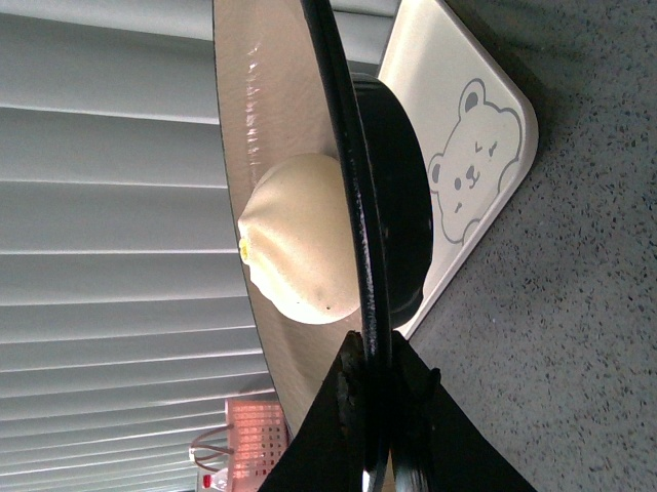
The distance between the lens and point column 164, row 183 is 57 cm.
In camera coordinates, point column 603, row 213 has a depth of 19 cm.
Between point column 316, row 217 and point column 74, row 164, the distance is 53 cm.
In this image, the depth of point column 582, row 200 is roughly 20 cm.
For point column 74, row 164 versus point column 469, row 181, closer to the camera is point column 469, row 181.
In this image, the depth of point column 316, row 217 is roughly 14 cm.
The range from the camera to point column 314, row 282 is 14 cm.
